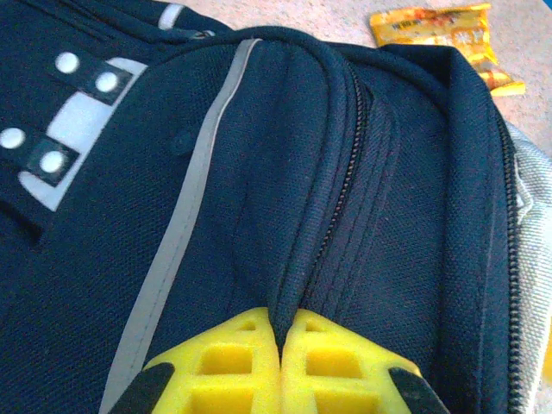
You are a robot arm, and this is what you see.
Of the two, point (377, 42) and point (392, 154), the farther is point (377, 42).
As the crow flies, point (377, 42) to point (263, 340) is 0.402 meters.
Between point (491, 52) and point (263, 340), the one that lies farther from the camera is point (491, 52).
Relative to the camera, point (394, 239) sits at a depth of 0.095 meters.
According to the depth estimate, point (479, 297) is 0.081 meters from the camera.
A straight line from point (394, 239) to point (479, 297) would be 0.025 meters long.
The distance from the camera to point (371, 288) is 0.091 meters.
